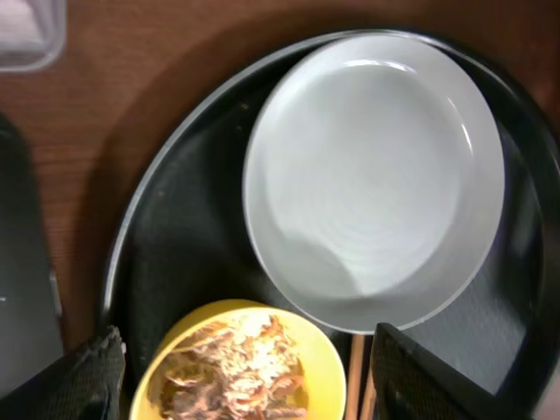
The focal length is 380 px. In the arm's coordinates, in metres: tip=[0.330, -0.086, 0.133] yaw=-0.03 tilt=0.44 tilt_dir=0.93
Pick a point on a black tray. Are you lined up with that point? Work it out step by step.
Black tray: pixel (183, 263)
Where the gripper would land: (187, 243)
Offset right in the image ≈ -0.003 m
Offset up in the image ≈ -0.013 m
Image right, in the arm's axes = (cos(yaw), sin(yaw)) = (cos(-0.03), sin(-0.03)) = (1.000, -0.030)
Image up, in the arm's axes = (-sin(yaw), cos(yaw)) = (0.030, 1.000)
Move = offset right * image right + offset up * image up = -0.003 * (1.000, -0.030) + (-0.013) * (0.030, 1.000) = (-0.003, -0.013) m
Target = tip + move = (0.330, -0.086) + (-0.003, -0.013) = (0.327, -0.099) m
Length of the move = sqrt((-0.003)^2 + (-0.013)^2) = 0.013 m
Lined up (within 0.02 m)? 0.013 < 0.02, so yes
